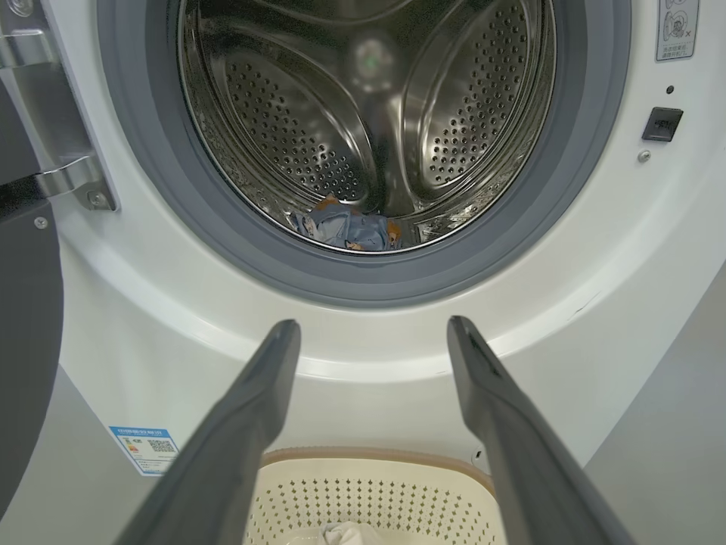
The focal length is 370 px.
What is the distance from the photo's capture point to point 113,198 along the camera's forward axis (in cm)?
27.3

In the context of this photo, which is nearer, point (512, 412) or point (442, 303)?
point (512, 412)

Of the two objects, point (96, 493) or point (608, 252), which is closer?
point (608, 252)

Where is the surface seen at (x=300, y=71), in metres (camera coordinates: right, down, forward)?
(-0.093, -0.302, 0.552)

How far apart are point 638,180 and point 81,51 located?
38.1 cm

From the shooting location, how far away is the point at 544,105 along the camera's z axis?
0.864ft

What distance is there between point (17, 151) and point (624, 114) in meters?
0.375

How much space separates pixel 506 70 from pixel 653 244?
0.385 meters

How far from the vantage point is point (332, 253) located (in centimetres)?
37.4

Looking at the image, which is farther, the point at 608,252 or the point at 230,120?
the point at 230,120

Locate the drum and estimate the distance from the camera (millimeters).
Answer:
(370, 99), 564 millimeters

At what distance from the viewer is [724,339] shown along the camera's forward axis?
2.280 ft

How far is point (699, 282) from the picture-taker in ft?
0.943

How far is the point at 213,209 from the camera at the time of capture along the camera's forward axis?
28.6 cm

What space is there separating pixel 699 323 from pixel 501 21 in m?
0.739

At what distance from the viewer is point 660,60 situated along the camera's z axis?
0.212 meters

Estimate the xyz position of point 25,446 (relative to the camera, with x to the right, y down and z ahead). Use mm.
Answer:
(-217, 112, 239)

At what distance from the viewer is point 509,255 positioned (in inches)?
11.70
